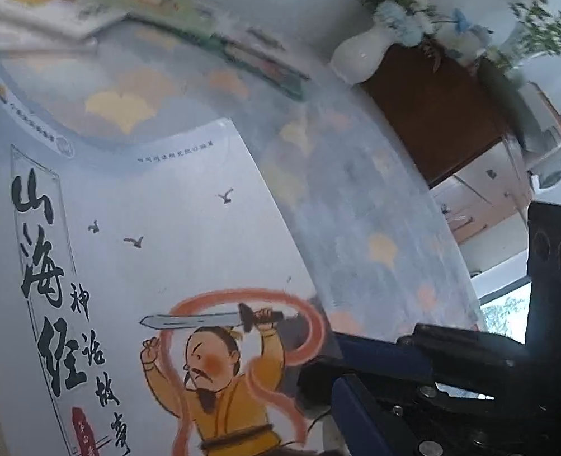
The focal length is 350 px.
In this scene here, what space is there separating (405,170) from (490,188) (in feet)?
1.79

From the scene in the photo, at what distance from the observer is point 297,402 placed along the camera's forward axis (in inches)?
5.31

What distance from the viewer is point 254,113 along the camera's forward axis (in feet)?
1.11

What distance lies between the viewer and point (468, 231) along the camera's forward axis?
1474 mm

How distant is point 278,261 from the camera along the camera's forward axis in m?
0.17

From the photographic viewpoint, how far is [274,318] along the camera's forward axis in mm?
156

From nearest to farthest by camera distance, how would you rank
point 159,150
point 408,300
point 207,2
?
1. point 159,150
2. point 408,300
3. point 207,2

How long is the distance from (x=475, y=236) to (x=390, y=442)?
1.95 metres

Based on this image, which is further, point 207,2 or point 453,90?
point 453,90

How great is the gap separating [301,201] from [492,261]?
83.75 inches

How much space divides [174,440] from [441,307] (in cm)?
39.0

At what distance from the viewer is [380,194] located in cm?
44.1

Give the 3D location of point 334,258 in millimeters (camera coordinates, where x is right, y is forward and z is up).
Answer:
(46, 289, -25)

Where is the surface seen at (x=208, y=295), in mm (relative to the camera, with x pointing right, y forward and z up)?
(-32, 149, -30)

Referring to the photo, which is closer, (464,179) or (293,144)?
(293,144)

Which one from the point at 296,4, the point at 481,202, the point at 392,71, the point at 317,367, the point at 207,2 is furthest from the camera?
the point at 481,202

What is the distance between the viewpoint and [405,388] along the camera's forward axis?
0.11 metres

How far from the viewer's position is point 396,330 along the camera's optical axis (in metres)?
0.30

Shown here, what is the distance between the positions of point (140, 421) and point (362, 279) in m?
0.24

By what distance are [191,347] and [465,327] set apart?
44.5 cm

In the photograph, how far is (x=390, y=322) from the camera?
0.30 metres

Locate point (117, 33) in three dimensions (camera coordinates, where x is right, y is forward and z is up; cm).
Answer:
(-14.8, 27.9, 20.4)

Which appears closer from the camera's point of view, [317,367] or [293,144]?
[317,367]
